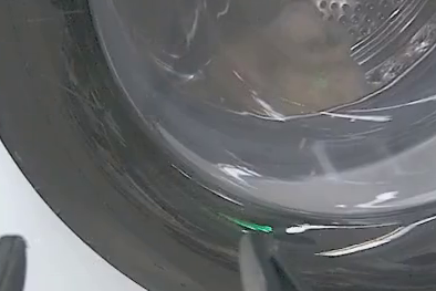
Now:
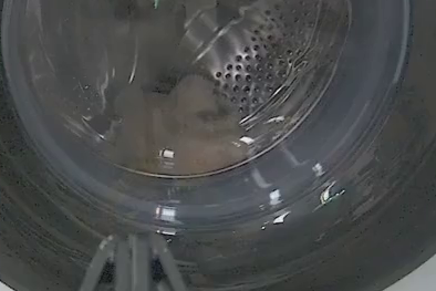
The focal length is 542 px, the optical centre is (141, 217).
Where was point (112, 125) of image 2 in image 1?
[205, 61]
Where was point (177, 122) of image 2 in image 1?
[279, 53]
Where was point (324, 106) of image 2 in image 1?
out of view
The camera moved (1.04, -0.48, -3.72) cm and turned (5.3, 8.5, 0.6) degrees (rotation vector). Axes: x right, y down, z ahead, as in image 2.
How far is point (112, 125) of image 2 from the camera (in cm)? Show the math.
Same point in image 1: (205, 61)
Lens distortion: small
With the camera's turn undone = (205, 61) rotated by (-5.3, -8.5, -0.6) degrees = (122, 115)
Shift in x = 122 − 112 = 10 px
Pixels from centre = 122 − 141 = -19 px
Depth = (focal length × move right − pixels from centre × move ahead) ÷ shift = (542 × 1.04 − (-19) × (-3.72)) ÷ 10 = (563.68 − 70.68) ÷ 10 = 493 ÷ 10 = 49.3 cm
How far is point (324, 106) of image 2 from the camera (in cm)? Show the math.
Same point in image 1: out of view, so can't triangulate
Estimated depth ≈ 47.7 cm
